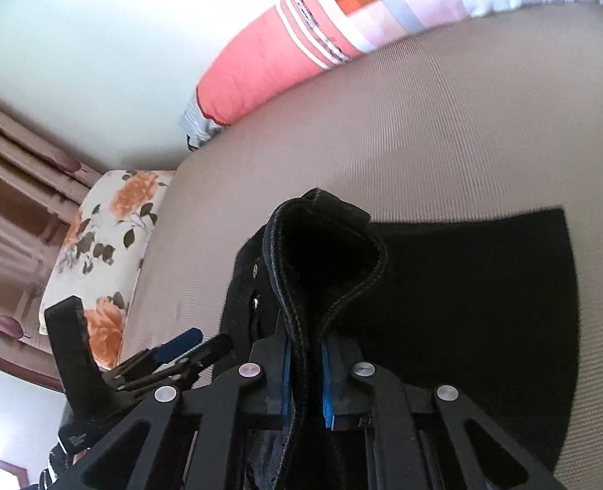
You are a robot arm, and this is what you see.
Query: Camera-to-pants at column 323, row 246 range? No need to be exact. Spell it out.
Result: five inches
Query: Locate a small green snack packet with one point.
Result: not found
